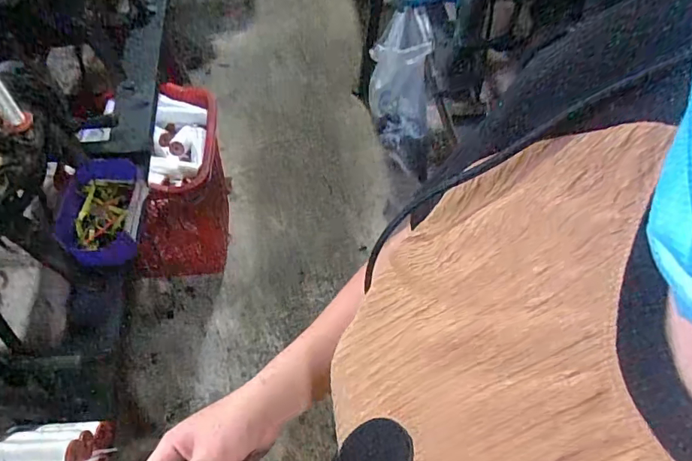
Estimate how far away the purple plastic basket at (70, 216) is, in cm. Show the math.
Edges: (101, 157), (101, 269)
True span ~ 20.2 cm
Apparent span = 269 - 157 = 112 px
Focal length ~ 490 px
Depth = focal length * true span / apparent span = 490 * 20.2 / 112 = 88.4 cm
